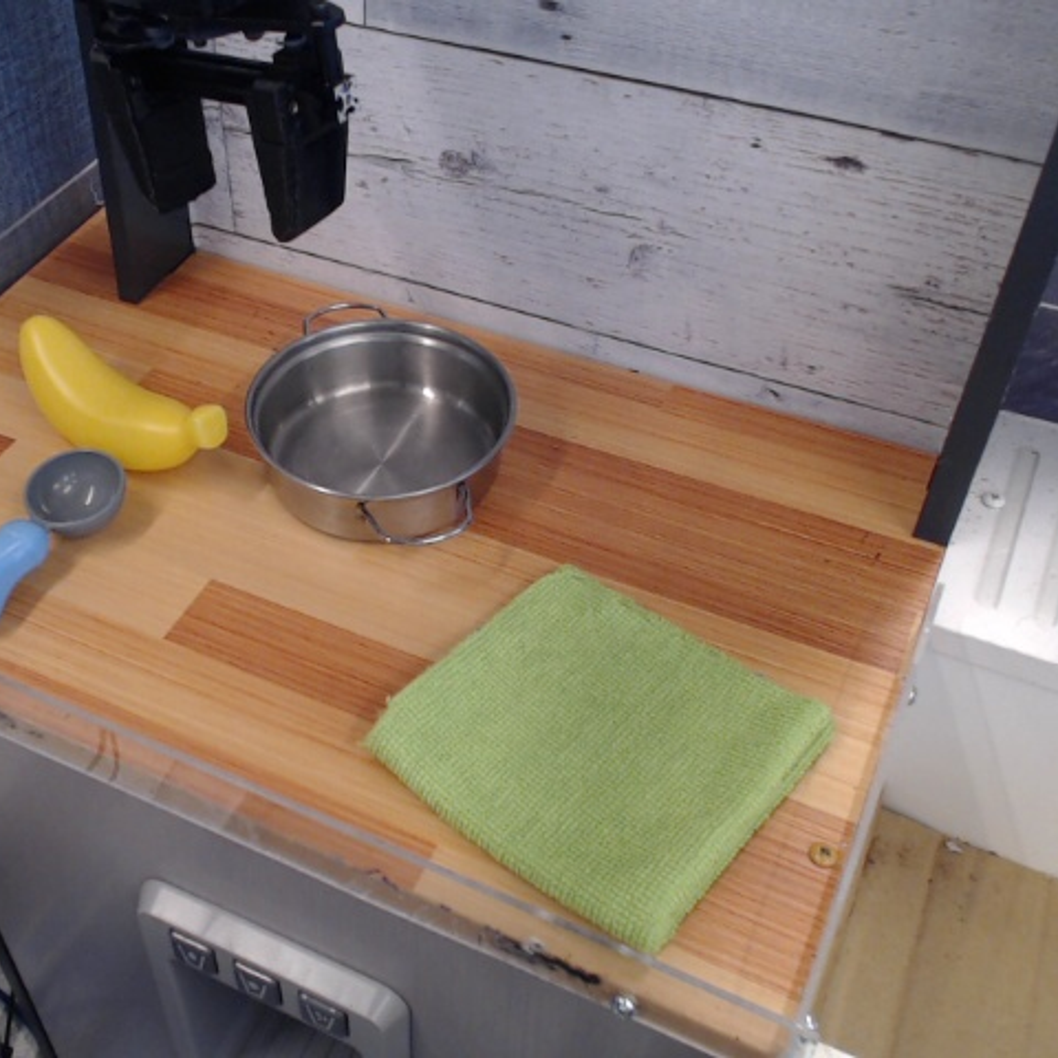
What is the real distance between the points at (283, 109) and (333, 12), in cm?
2.9
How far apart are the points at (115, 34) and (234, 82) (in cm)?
5.0
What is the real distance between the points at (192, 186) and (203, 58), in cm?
4.9
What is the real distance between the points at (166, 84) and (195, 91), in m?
0.01
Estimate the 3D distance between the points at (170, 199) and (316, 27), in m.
0.10
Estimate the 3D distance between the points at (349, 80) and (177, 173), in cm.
8.5
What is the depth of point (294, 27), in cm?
36.4
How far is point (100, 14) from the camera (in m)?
0.42
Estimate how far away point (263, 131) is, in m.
0.38
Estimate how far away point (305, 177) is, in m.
0.40
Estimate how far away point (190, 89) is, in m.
0.41
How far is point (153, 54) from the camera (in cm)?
41.7
